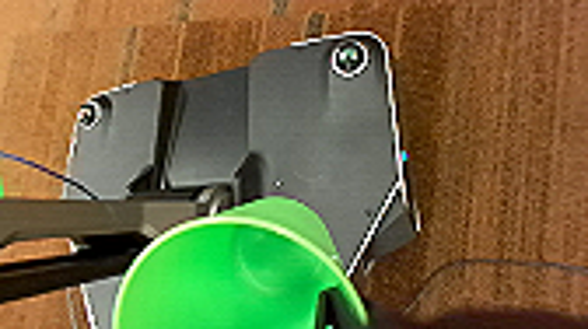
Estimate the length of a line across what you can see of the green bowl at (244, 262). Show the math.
True size ~ 8.9 cm
Endpoints: (134, 262), (341, 262)
Apparent size = 341 - 134 = 207 px
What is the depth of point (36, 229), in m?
0.265
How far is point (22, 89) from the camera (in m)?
1.177
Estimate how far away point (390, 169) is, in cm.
43.1
